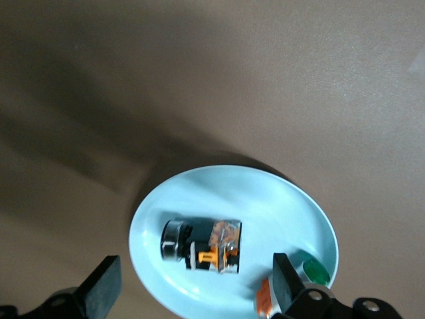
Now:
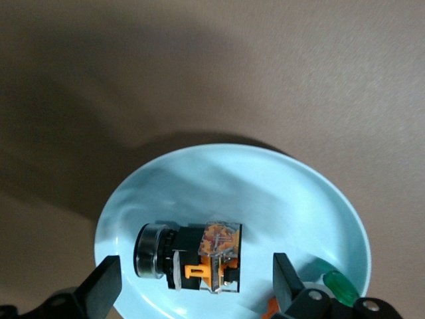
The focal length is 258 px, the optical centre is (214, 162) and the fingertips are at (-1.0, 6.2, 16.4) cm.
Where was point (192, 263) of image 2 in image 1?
[204, 251]
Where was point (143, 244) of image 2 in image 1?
[167, 236]
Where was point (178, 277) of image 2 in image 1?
[194, 261]
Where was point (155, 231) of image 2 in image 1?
[176, 226]
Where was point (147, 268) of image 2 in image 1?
[171, 253]
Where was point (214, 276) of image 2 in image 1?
[220, 261]
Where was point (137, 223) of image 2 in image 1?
[161, 219]
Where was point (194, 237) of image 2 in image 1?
[206, 232]
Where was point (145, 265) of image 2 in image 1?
[169, 251]
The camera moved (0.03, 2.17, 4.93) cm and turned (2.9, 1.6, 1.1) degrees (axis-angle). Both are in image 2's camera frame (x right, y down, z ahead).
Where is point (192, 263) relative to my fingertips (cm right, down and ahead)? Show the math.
In image 1: (204, 251)
Lens distortion: small
With the camera's turn undone = (204, 251) rotated by (-2.9, -1.6, -1.1) degrees = (198, 266)
Disparity in x = 198 - 192 = 6 px, too small to triangulate
Depth ≈ 15.2 cm
Right of the camera = (x - centre x) × depth / focal length = (192 - 214) × 15.2 / 258 = -1.3 cm
Down from the camera = (y - centre y) × depth / focal length = (263 - 162) × 15.2 / 258 = 6.0 cm
Offset = (right, down, depth) - fingertips = (-1.3, 6.0, 15.2) - (-1.0, 6.2, 16.4) = (-0.3, -0.2, -1.2) cm
Would closing now pinch that exact spot? yes
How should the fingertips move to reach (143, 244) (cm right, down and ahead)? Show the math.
In image 1: (167, 236)
Lens distortion: small
With the camera's turn undone = (167, 236) rotated by (-2.9, -1.6, -1.1) degrees = (160, 252)
Disparity in x = 160 - 143 = 17 px
Pixels from centre = 160 - 214 = -54 px
Depth = (focal length × move right - pixels from centre × move ahead) / disparity = (258 × 0.03 - (-54) × 4.93) / 17 = (7.74 - (-266.22)) / 17 = 273.96 / 17 = 16.1 cm
Right of the camera = (x - centre x) × depth / focal length = (143 - 214) × 16.1 / 258 = -4.4 cm
Down from the camera = (y - centre y) × depth / focal length = (244 - 162) × 16.1 / 258 = 5.1 cm
Offset = (right, down, depth) - fingertips = (-4.4, 5.1, 16.1) - (-1.0, 6.2, 16.4) = (-3.4, -1.1, -0.3) cm
Would closing now pinch that exact spot? maybe
